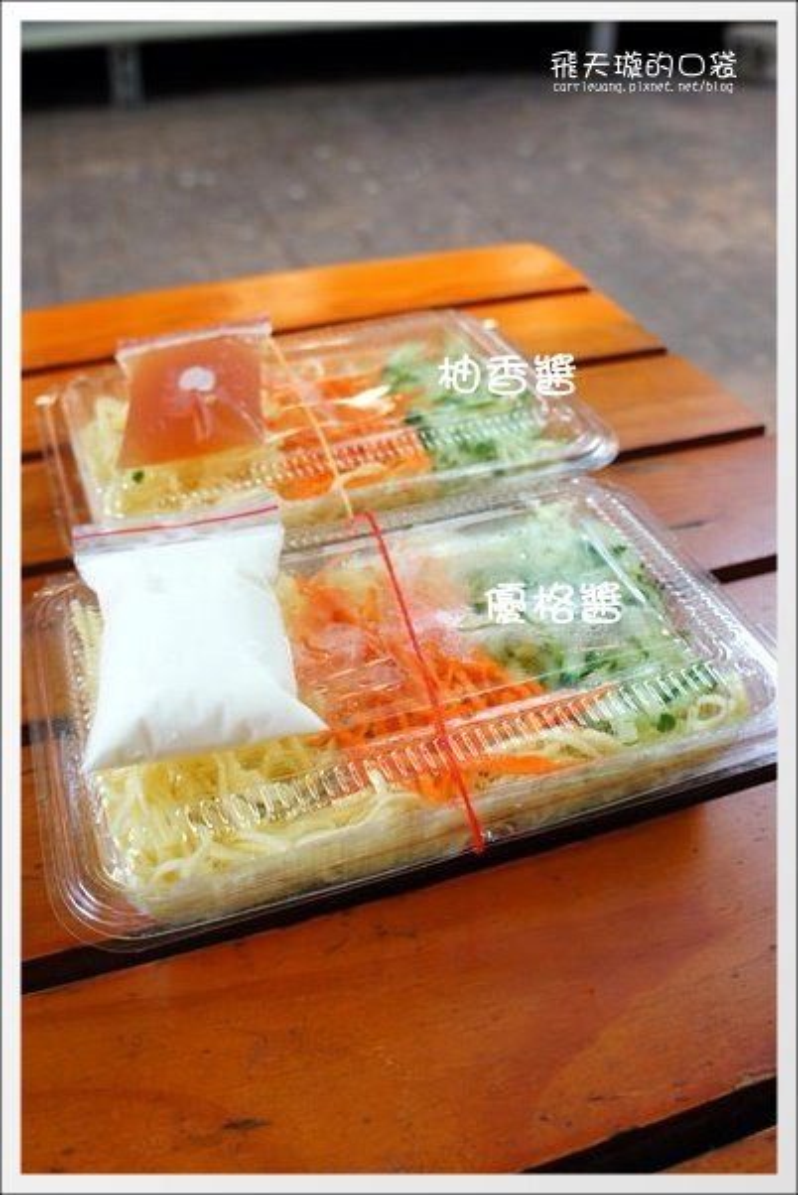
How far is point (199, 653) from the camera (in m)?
0.237
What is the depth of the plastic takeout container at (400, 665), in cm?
27.0
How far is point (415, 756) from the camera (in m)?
0.249
